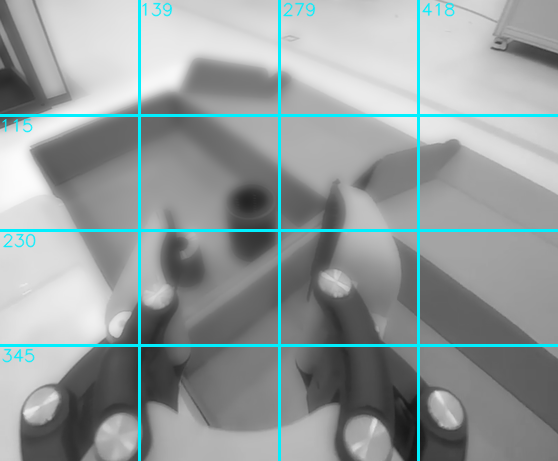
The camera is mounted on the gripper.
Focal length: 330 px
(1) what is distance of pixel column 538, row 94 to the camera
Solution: 203.1 cm
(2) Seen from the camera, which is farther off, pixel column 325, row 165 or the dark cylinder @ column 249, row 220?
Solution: pixel column 325, row 165
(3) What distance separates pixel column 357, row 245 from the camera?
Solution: 10.1 cm
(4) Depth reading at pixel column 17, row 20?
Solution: 142.6 cm
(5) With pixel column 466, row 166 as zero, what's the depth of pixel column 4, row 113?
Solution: 36.2 cm
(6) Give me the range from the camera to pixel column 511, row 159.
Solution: 154.5 cm
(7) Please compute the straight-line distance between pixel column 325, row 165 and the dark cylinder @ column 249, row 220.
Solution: 13.7 cm
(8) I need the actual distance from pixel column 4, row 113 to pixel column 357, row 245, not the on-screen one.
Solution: 110.1 cm
